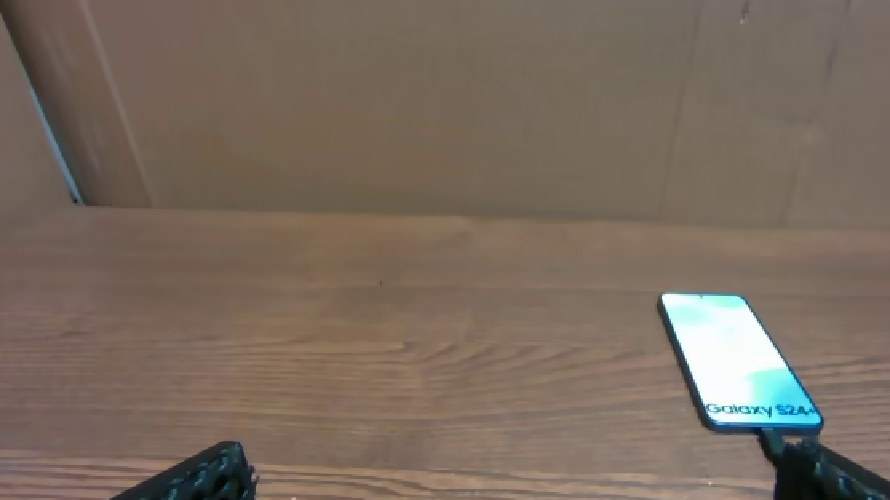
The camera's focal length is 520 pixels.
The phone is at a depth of 13.6 inches.
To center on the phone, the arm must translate right.
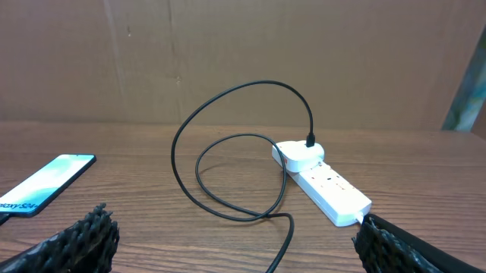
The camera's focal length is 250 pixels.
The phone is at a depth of 14.5 inches.
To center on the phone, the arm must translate left.
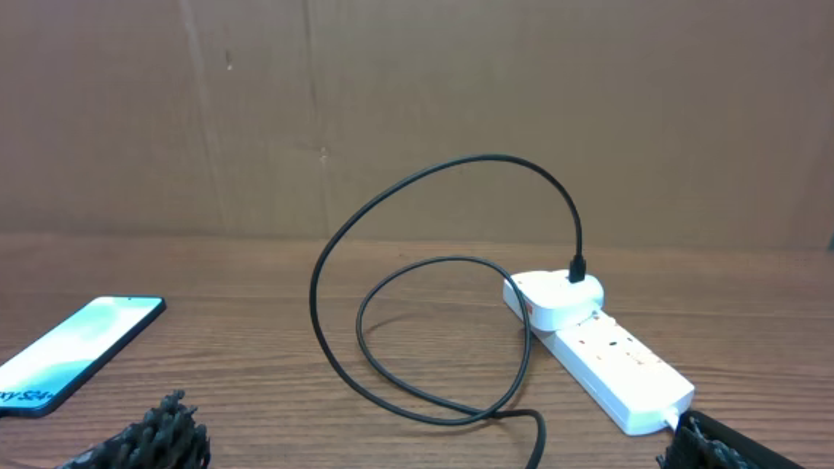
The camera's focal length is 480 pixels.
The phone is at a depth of 14.4 inches.
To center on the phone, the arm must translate left.
